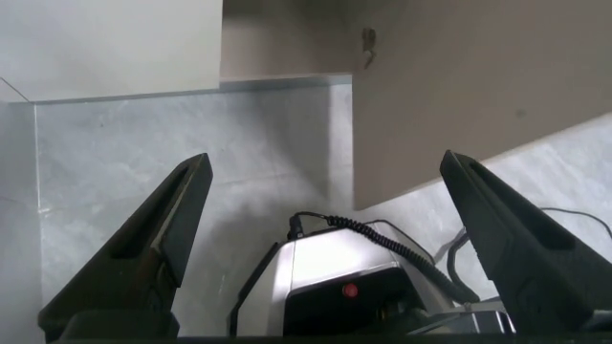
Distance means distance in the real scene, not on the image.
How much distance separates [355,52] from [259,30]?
0.867ft

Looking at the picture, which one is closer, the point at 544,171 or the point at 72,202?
the point at 72,202

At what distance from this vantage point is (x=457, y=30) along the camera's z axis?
0.553 m

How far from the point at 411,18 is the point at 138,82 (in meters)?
0.604

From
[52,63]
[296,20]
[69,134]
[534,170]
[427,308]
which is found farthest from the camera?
[534,170]

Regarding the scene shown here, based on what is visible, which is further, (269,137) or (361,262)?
(269,137)

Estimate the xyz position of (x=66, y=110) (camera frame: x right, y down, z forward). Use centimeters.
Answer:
(-58.0, -16.8, 76.2)

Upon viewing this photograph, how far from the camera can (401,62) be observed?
69.4 centimetres

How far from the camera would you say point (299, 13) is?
2.851ft

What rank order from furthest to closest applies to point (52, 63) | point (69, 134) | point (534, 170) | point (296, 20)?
point (534, 170), point (296, 20), point (69, 134), point (52, 63)

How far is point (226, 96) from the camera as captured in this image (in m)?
0.890

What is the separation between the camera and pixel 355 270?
2.039 ft

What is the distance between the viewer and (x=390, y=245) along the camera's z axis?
0.650 m

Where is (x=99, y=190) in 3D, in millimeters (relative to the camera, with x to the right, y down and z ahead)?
(-481, 30, 739)

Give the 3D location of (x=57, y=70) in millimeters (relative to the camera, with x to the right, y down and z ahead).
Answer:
(-457, -203, 578)

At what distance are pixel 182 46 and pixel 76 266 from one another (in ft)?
1.746

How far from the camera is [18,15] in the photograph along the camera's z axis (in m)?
0.455

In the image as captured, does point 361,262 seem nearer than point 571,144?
Yes

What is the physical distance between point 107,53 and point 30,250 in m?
0.439

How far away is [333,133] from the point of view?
0.957m

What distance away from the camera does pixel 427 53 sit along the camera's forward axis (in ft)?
2.040

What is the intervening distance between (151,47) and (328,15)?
52.9 centimetres

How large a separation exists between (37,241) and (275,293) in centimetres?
54.0
